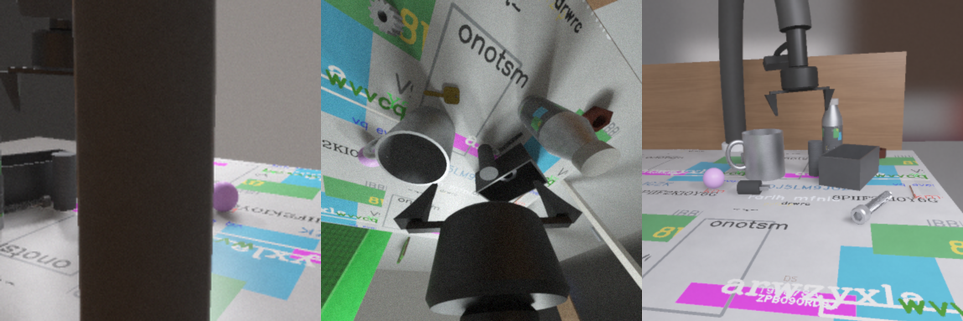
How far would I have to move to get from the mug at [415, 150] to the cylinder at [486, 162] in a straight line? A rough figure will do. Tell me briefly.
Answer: That's roughly 0.13 m.
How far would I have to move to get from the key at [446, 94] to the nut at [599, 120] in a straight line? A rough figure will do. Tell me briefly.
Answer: That's roughly 0.28 m.
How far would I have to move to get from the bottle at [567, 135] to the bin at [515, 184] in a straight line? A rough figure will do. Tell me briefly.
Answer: That's roughly 0.20 m.
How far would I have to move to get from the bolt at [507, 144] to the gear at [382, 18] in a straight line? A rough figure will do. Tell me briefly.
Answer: That's roughly 0.23 m.
